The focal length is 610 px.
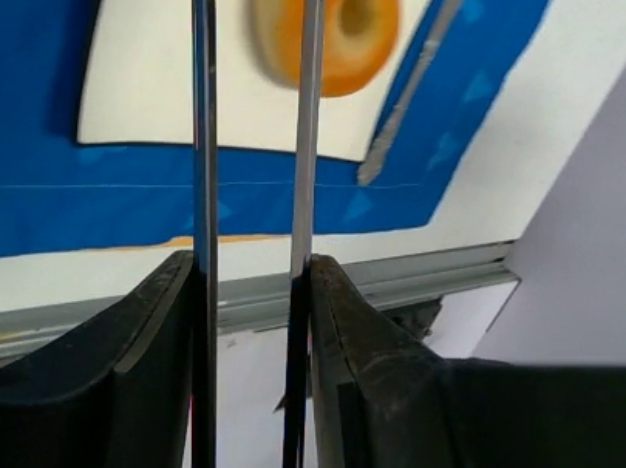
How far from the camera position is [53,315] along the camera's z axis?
0.35 m

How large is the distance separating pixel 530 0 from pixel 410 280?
0.30 m

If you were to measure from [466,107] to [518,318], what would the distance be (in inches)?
17.61

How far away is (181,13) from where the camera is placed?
0.28 metres

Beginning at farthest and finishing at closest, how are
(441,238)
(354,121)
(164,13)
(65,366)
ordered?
1. (441,238)
2. (354,121)
3. (164,13)
4. (65,366)

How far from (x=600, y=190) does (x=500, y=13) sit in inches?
15.25

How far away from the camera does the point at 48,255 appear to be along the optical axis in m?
0.32

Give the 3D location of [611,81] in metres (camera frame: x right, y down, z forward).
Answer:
(0.328, -0.169, 0.676)

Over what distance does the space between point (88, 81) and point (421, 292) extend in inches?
18.99

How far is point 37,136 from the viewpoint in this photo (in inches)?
10.73

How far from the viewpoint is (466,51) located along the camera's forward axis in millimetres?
457

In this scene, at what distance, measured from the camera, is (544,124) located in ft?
2.06

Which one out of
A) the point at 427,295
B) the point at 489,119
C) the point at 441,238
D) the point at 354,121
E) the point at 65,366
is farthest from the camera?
the point at 427,295

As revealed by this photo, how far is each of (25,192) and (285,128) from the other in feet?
0.50

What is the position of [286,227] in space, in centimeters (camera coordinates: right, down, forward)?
(-2.0, -0.5, 44.1)

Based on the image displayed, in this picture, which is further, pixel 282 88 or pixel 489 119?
pixel 489 119

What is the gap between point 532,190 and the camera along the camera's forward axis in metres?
0.71

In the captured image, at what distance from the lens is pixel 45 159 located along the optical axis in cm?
28.2

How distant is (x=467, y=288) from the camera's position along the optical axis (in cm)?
74.8

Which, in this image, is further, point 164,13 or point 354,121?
point 354,121

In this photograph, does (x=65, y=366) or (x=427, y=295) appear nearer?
(x=65, y=366)

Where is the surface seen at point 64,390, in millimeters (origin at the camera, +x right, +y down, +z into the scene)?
(-29, 18, 69)

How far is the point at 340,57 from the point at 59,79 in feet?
0.46
